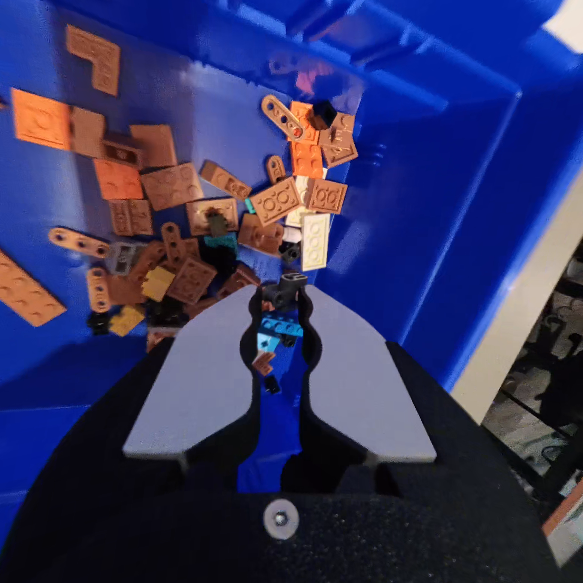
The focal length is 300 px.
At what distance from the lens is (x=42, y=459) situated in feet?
0.454

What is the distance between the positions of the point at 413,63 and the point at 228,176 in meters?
0.083

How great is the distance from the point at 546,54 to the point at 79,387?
233 millimetres

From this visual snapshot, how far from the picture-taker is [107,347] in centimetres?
16.2

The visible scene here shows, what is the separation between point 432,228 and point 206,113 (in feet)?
0.366

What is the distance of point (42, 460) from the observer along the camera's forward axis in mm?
138

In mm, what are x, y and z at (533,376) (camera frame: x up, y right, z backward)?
(-625, 1743, -2219)

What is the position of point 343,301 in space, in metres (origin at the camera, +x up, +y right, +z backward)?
(-0.007, 0.030, -0.174)

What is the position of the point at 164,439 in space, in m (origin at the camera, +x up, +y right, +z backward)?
(-0.032, -0.028, -0.063)

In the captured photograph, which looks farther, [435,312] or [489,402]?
[489,402]

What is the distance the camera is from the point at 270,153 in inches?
6.17

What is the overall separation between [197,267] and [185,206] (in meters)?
0.030

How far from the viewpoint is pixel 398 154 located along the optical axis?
14.4 centimetres

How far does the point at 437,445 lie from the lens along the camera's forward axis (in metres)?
0.066

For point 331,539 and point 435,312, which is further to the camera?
point 435,312

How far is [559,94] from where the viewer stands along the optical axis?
0.310 ft

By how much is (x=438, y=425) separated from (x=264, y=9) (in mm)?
118

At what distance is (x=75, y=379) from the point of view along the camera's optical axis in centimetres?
16.1

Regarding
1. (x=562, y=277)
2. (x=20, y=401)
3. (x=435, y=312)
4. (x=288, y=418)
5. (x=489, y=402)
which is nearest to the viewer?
(x=435, y=312)

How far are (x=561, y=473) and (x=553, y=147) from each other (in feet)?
6.058

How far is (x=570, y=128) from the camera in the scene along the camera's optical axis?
92 millimetres

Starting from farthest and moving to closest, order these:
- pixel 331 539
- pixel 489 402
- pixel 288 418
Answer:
1. pixel 489 402
2. pixel 288 418
3. pixel 331 539
